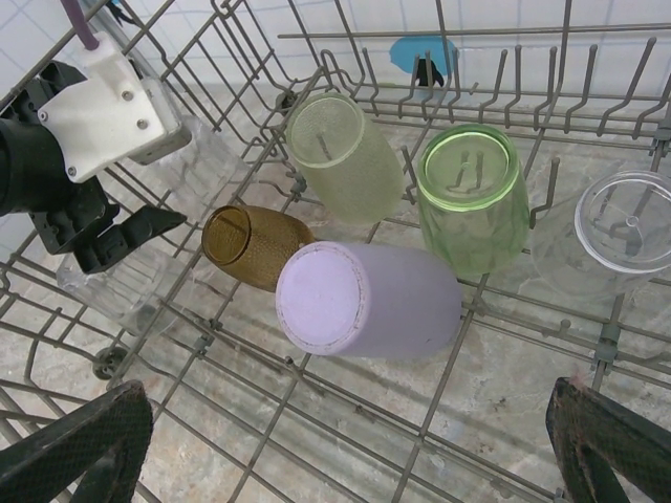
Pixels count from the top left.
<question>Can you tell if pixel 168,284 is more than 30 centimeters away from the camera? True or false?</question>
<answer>true</answer>
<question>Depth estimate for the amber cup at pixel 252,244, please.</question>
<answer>around 31.4 centimeters</answer>
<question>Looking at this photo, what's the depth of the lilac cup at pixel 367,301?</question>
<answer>around 20.6 centimeters</answer>
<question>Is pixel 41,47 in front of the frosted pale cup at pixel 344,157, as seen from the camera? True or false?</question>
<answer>false</answer>
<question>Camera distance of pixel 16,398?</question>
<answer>around 47.6 centimeters</answer>
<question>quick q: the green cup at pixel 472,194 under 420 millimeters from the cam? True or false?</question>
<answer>true</answer>
